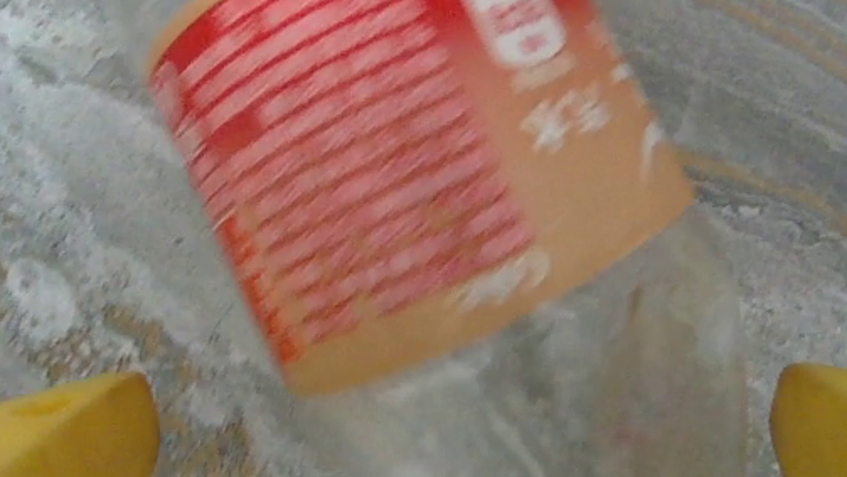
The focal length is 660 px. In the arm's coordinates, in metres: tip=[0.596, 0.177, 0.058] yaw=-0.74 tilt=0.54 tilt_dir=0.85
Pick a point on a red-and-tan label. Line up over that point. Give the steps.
Red-and-tan label: pixel (425, 147)
Where the gripper would land: (466, 354)
Offset right in the image ≈ -0.003 m
Offset up in the image ≈ 0.033 m
Image right, in the arm's axes = (cos(yaw), sin(yaw)) = (cos(-0.74), sin(-0.74)) = (0.738, -0.674)
Image up, in the arm's axes = (-sin(yaw), cos(yaw)) = (0.674, 0.738)
Move = offset right * image right + offset up * image up = -0.003 * (0.738, -0.674) + 0.033 * (0.674, 0.738) = (0.020, 0.026) m
New position = tip + move = (0.596, 0.177) + (0.020, 0.026) = (0.616, 0.203) m
Length of the move = sqrt(0.020^2 + 0.026^2) = 0.033 m
Lined up before moving (within 0.02 m)? 0.033 >= 0.02, so no
